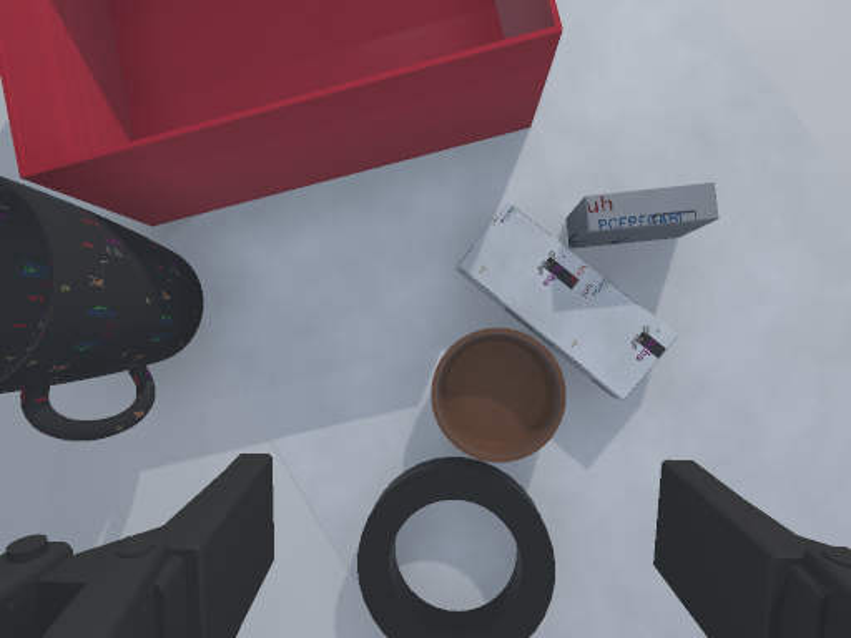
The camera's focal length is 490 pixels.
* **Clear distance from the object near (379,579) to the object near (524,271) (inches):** 3.1
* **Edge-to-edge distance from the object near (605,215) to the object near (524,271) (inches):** 0.3
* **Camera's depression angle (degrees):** 85
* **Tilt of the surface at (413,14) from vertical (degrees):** 90
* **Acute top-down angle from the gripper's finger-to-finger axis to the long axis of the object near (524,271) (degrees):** 39
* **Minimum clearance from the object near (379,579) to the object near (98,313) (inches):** 5.5
